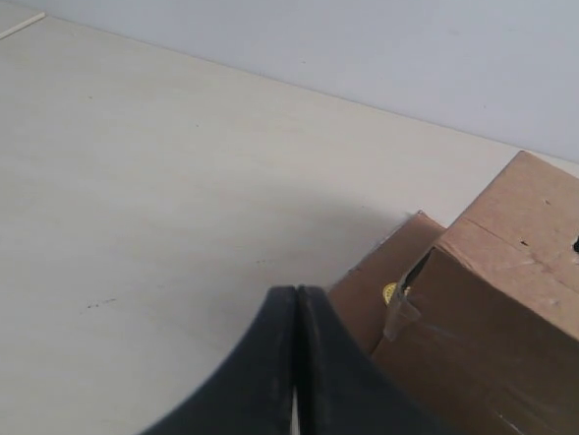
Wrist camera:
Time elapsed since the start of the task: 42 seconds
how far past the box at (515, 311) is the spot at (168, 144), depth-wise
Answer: ~224 mm
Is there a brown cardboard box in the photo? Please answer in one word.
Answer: Yes
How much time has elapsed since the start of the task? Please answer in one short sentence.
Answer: The elapsed time is 42 seconds.
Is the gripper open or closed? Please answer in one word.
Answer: Closed
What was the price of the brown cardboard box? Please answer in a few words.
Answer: Cannot be determined from the photo.
